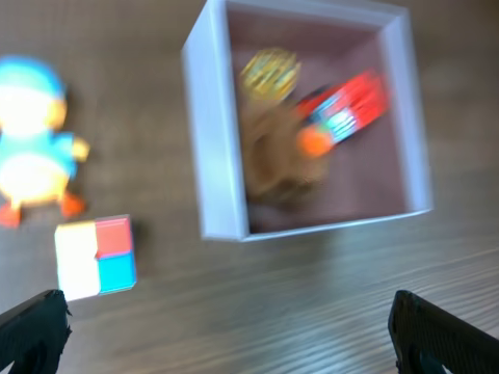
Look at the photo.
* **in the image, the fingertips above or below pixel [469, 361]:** above
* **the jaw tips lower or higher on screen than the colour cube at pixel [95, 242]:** lower
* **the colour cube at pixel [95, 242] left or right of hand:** left
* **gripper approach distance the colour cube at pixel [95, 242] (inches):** 5.1
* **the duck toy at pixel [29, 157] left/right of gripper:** left
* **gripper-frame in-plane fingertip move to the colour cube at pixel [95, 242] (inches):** 3.8 to the left, 2.7 down
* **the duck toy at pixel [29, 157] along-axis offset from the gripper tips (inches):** 5.8
